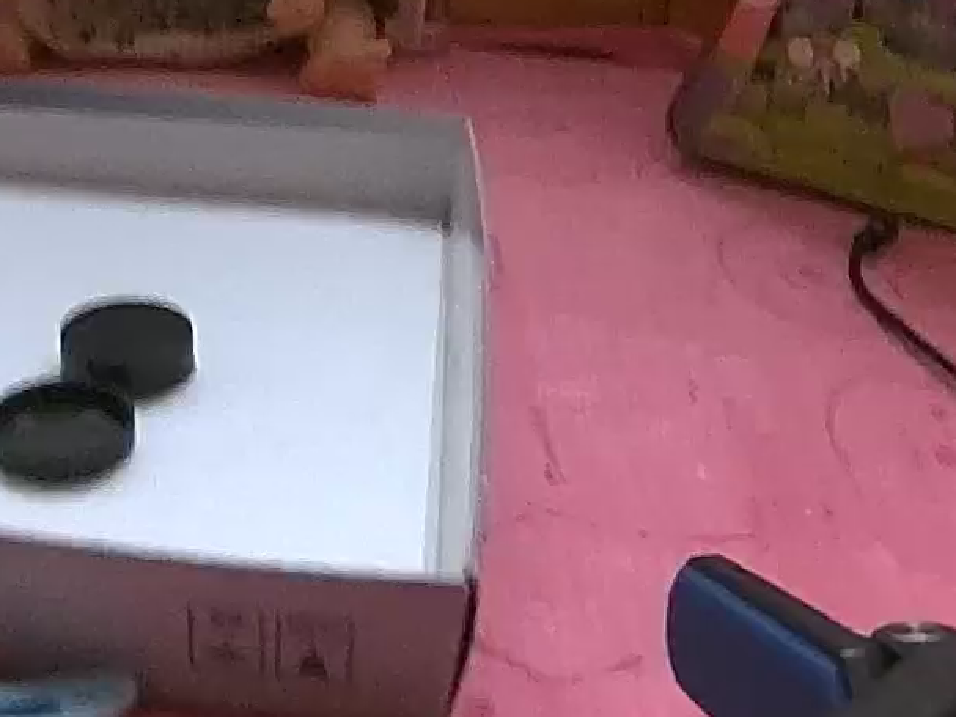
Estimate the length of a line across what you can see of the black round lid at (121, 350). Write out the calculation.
Real size ≈ 3.2 cm
Opposite edges: (62, 350), (194, 350)
Size in the image = 194 − 62 = 132 px
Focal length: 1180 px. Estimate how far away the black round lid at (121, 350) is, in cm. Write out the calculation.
Depth = focal length × real size ÷ size in the image = 1180 × 3.2 ÷ 132 = 28.6 cm
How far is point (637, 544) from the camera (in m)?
0.24
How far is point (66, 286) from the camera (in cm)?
32.6
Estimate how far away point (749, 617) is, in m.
0.10
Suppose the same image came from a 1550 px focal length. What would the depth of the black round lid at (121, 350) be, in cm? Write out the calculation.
Depth = focal length × real size ÷ size in the image = 1550 × 3.2 ÷ 132 = 37.6 cm
